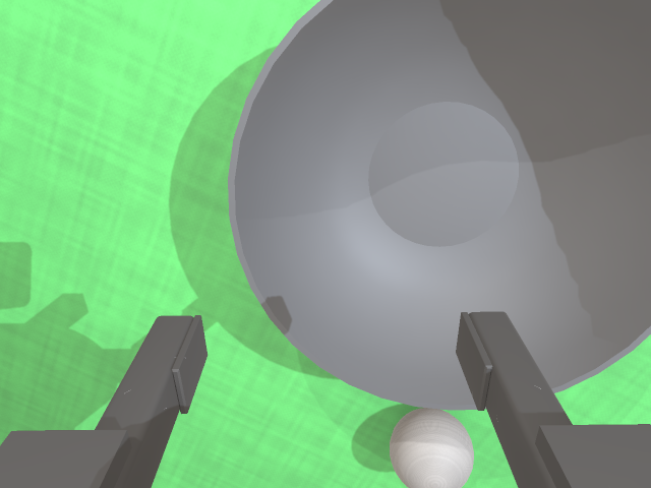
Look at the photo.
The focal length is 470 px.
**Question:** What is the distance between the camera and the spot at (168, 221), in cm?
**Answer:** The spot at (168, 221) lies at roughly 29 cm from the camera.

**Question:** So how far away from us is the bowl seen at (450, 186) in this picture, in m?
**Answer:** The bowl seen at (450, 186) appears at a camera distance of 0.26 m.

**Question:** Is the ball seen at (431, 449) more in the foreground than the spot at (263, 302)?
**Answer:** no

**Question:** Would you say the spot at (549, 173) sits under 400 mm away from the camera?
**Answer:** yes

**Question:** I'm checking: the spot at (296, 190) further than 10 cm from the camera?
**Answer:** yes

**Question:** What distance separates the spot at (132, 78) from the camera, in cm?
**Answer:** Relative to the camera, the spot at (132, 78) sits at a depth of 26 cm.

